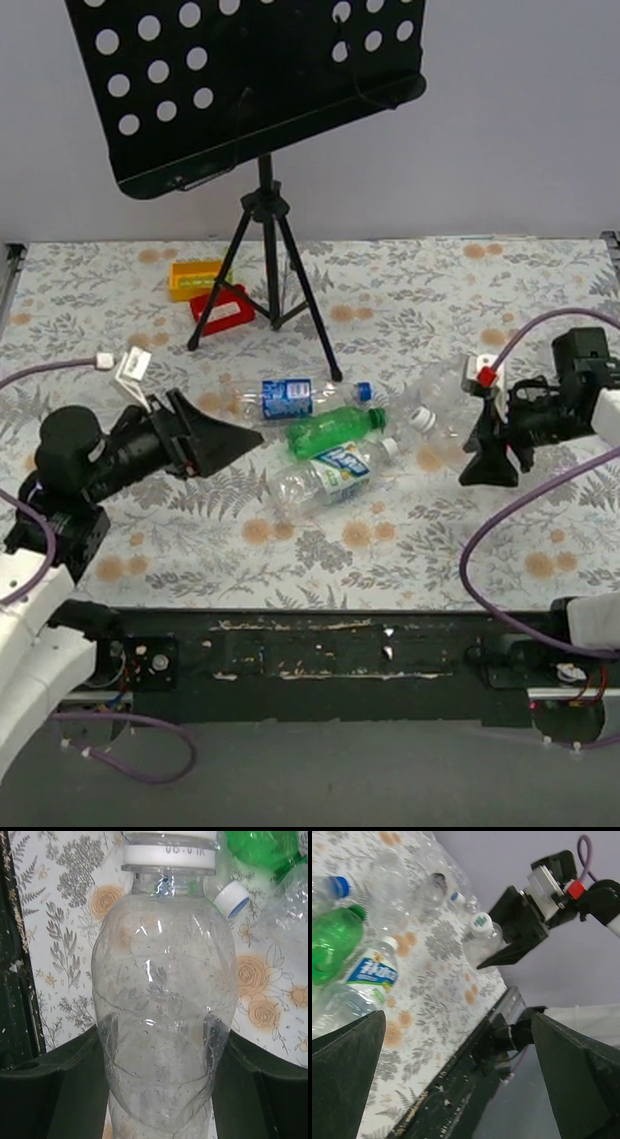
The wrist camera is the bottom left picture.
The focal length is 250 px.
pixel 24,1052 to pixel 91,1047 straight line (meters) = 0.250
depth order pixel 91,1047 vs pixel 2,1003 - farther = pixel 2,1003
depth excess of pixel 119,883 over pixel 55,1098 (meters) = 0.220
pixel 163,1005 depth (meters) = 0.077
